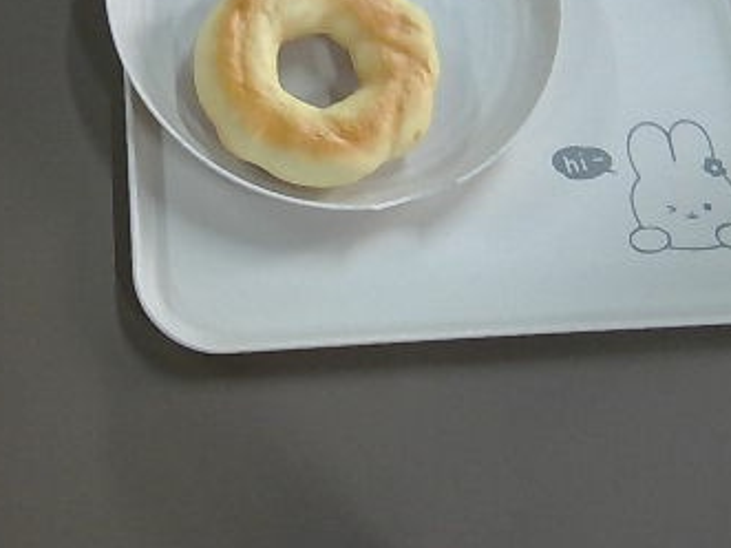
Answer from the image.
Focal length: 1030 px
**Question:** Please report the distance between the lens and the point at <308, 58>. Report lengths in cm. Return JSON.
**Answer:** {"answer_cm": 44.4}

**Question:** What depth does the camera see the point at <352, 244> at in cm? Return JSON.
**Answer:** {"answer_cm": 43.2}

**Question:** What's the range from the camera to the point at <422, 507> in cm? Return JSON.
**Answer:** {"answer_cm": 40.9}

